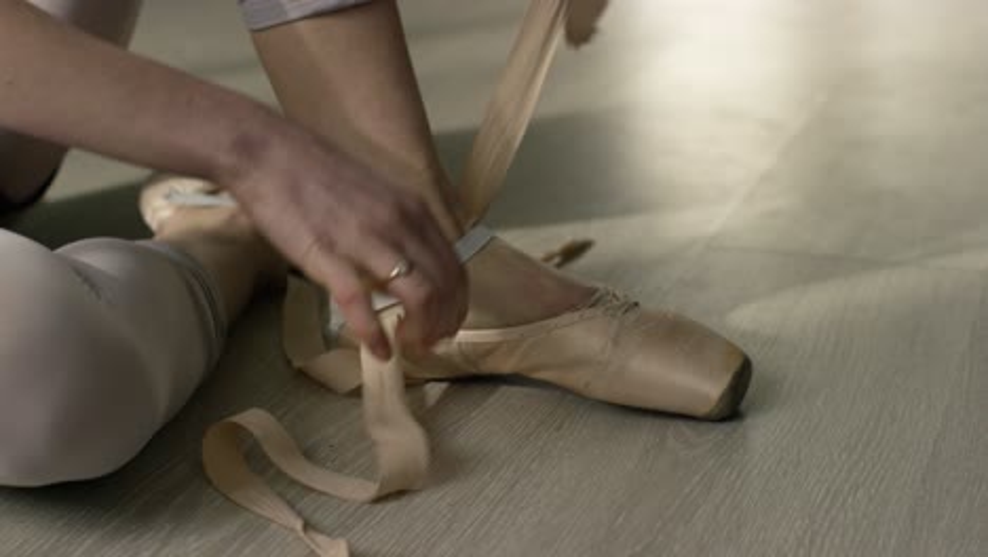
The pointe shoe at (600, 355) sits 1.030 metres from the camera.
The spot at (313, 243) sits 0.762 metres from the camera.
The spot at (307, 423) sits 1.061 metres from the camera.
The spot at (180, 442) sits 1.049 metres from the camera.
The spot at (245, 385) sits 1.115 metres from the camera.
